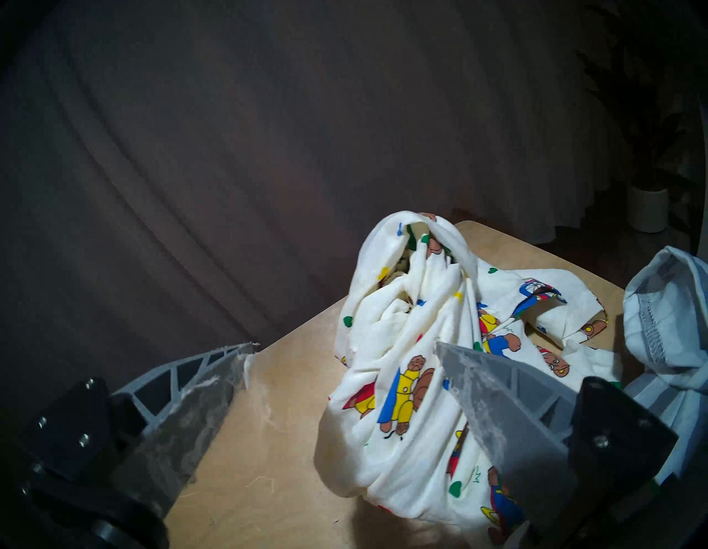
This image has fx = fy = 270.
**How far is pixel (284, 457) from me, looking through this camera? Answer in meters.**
0.228 meters

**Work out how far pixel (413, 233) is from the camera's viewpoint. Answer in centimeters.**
18.5 centimeters

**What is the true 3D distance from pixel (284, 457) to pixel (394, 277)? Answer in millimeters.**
193 millimeters

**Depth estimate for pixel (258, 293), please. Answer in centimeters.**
85.7 centimeters

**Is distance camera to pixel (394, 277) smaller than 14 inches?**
yes

